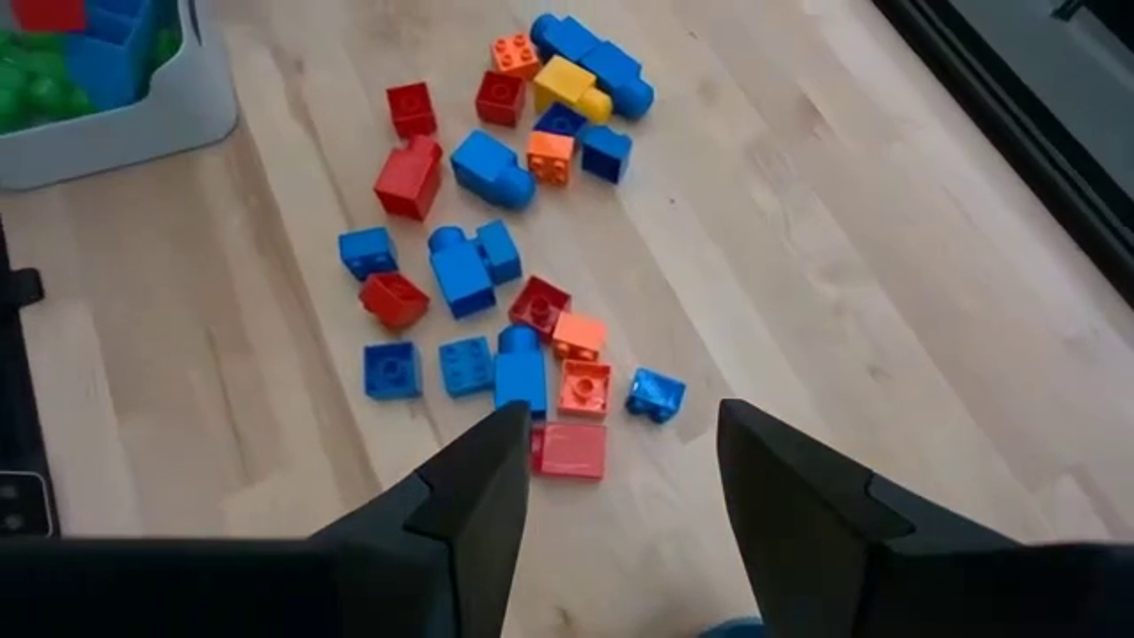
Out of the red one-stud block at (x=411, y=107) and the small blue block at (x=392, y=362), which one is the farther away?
red one-stud block
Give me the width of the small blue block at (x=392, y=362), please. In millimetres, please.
35
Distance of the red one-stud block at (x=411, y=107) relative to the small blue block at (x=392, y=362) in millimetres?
201
